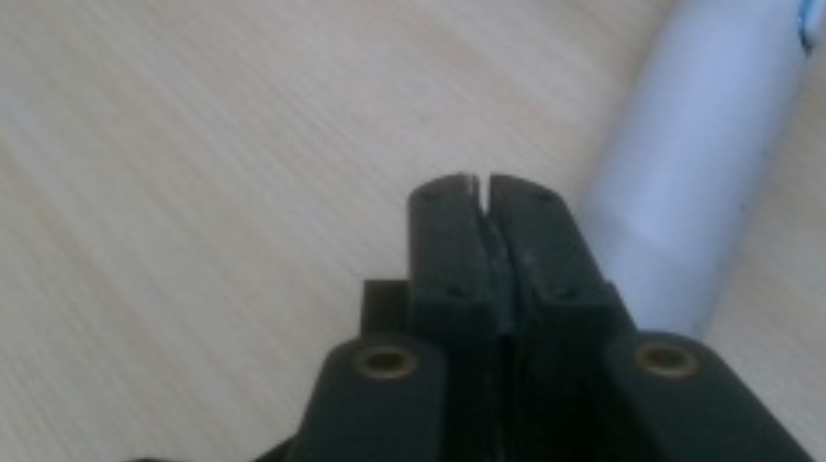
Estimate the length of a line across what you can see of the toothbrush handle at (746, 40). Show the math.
Physical size ≈ 2.5 cm
Edge pixels: (674, 12), (807, 65)
Apparent size = sqrt((807 - 674)^2 + (65 - 12)^2) = 143 px
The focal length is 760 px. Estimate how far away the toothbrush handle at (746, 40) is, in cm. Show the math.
Distance = focal length * physical size / apparent size = 760 * 2.5 / 143 = 13.3 cm
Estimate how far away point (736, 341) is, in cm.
12.5
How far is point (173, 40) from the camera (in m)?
0.162
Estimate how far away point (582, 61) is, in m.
0.149
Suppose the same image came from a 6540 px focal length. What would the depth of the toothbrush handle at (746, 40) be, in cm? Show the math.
Distance = focal length * physical size / apparent size = 6540 * 2.5 / 143 = 114.3 cm
